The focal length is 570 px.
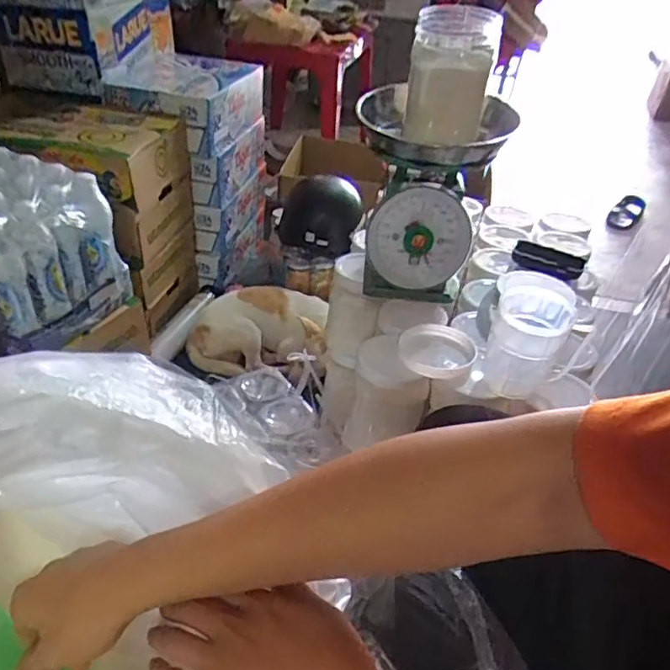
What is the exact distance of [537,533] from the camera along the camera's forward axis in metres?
0.288

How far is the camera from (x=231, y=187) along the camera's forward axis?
145.9 cm

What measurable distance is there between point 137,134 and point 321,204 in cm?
50.7

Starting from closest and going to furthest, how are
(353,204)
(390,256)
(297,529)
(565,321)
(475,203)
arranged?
(297,529) → (565,321) → (390,256) → (475,203) → (353,204)

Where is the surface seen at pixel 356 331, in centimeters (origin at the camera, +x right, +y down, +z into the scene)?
(3.2, -0.1, 89.5)

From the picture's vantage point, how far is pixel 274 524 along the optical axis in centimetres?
30.5

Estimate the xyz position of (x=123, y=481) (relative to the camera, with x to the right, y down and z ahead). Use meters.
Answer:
(-0.151, 0.104, 0.388)

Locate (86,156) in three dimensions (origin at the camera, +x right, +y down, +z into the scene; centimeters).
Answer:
(-45.7, -32.0, 108.4)

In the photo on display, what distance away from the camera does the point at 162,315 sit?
4.547ft

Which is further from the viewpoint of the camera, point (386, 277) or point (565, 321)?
point (386, 277)

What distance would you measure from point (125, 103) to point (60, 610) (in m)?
1.242

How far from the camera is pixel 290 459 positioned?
0.910m

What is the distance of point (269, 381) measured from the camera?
1.082 m

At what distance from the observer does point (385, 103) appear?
0.786 m

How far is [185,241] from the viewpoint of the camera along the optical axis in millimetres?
1432

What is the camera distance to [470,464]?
0.293 meters

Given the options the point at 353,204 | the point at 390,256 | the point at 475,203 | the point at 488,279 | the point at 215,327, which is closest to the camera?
the point at 390,256

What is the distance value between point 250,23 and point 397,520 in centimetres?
228.3

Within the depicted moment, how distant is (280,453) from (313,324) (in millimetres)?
381

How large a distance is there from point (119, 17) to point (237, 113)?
0.300 metres

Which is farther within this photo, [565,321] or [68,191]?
[68,191]

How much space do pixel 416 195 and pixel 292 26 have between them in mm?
1829

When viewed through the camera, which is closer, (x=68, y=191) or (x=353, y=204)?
(x=68, y=191)
